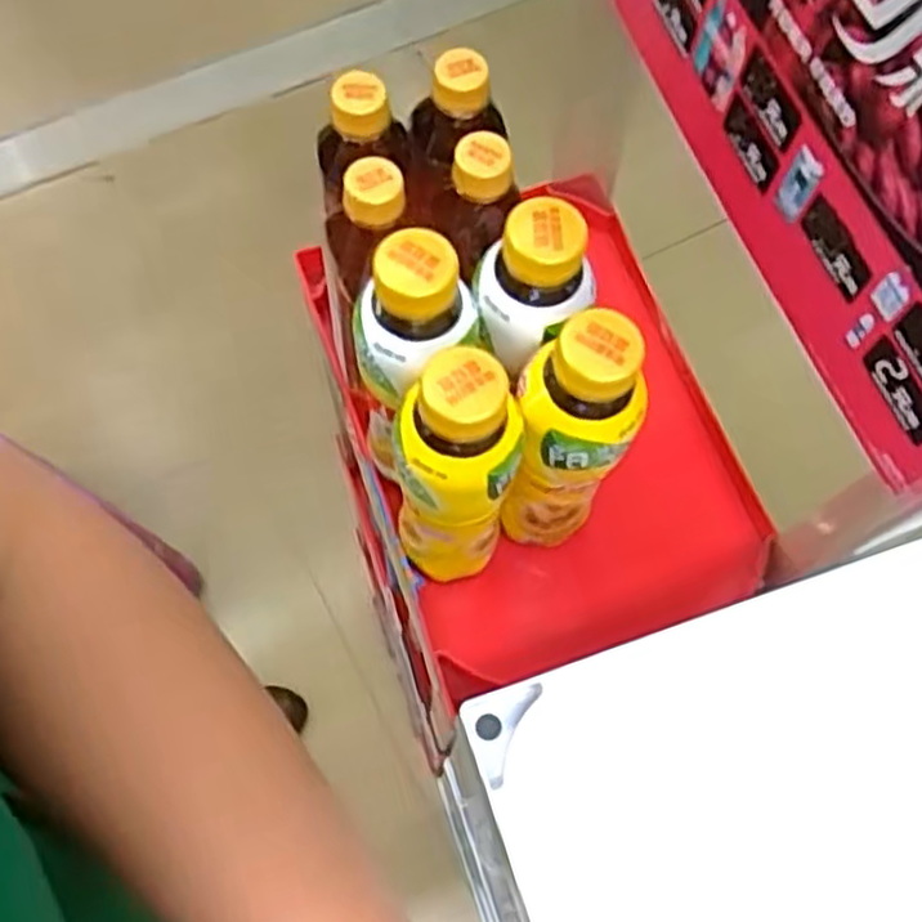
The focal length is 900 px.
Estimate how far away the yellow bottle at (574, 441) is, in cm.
48.9
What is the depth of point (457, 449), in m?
0.451
